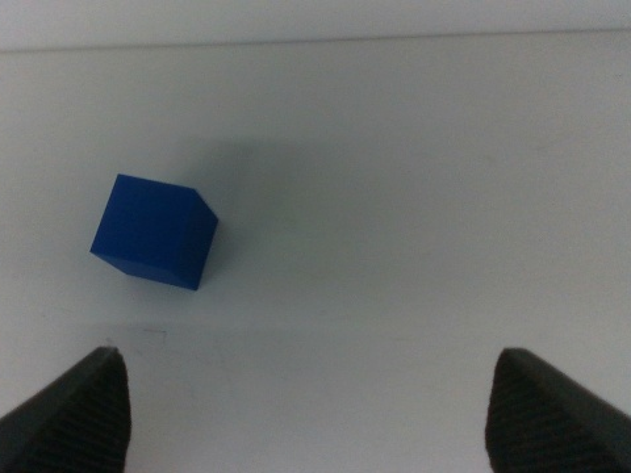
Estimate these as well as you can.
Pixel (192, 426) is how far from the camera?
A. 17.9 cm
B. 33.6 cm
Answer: B.
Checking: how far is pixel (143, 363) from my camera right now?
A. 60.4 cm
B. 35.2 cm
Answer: B.
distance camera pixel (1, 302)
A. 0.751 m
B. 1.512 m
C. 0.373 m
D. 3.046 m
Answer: C.
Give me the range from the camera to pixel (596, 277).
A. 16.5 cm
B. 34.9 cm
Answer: B.
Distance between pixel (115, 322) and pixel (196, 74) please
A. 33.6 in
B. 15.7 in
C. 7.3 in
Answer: C.
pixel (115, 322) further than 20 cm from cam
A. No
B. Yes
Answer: B.
